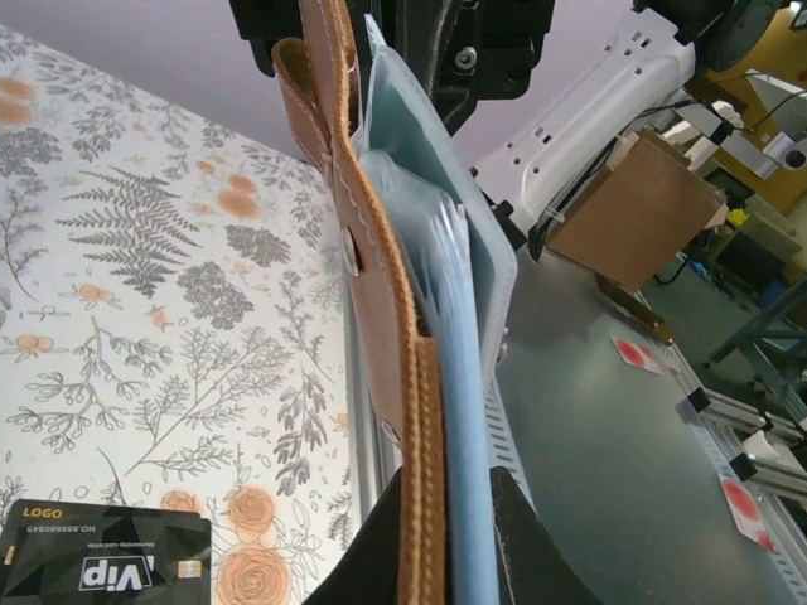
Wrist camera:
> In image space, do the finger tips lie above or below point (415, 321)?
below
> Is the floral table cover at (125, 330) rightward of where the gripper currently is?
no
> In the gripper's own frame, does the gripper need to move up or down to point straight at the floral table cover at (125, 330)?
down
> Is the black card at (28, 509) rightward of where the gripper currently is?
no
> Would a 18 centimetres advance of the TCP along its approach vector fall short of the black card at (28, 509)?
no
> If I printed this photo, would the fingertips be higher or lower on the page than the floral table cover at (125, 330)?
lower
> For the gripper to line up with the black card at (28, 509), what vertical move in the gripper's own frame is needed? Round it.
down: 13 centimetres
